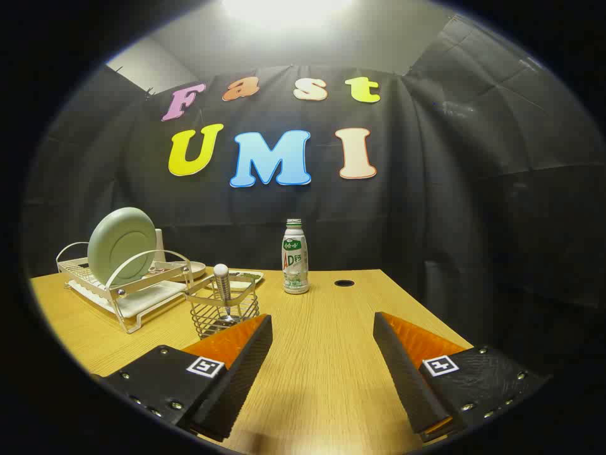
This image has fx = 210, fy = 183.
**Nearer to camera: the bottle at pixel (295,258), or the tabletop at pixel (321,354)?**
The tabletop

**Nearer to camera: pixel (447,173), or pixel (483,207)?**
Pixel (483,207)

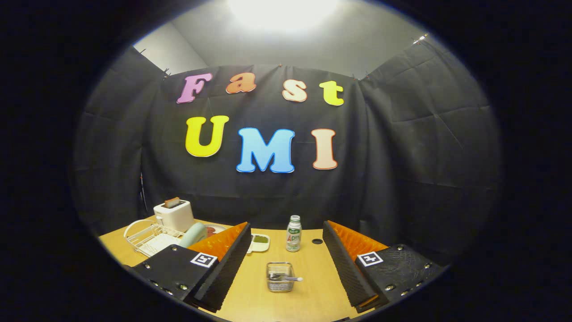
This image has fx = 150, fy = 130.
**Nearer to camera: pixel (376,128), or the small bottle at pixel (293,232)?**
The small bottle at pixel (293,232)

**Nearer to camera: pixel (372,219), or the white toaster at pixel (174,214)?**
The white toaster at pixel (174,214)

